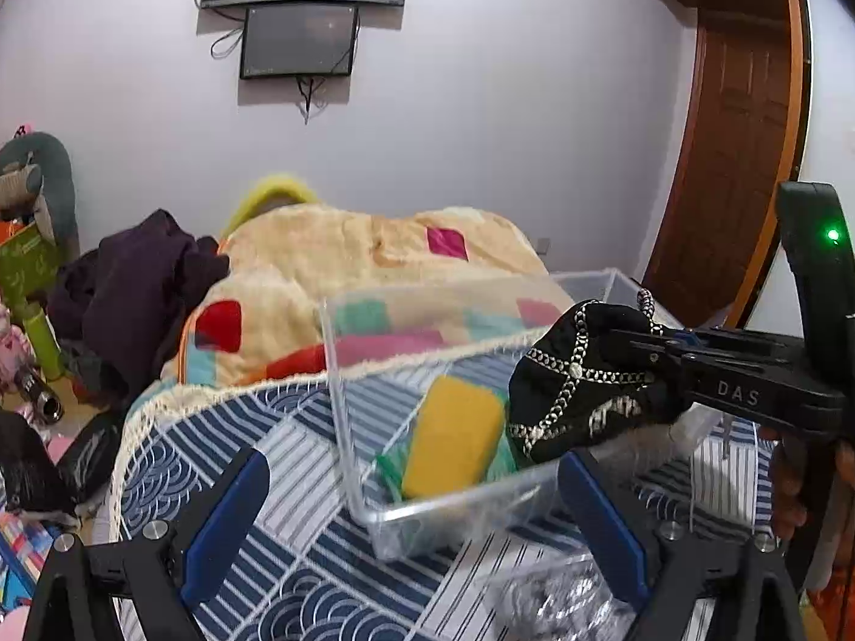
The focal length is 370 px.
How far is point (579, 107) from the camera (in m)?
1.41
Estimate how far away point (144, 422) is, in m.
0.26
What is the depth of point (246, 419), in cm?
25.5
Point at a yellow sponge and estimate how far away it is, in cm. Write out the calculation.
Position in the image: (459, 426)
Endpoints: (413, 434), (493, 452)
Apparent size = sqrt((493 - 413)**2 + (452 - 434)**2) = 82 px
Actual size ~ 3.9 cm
Depth = focal length * actual size / apparent size = 370 * 3.9 / 82 = 17.6 cm
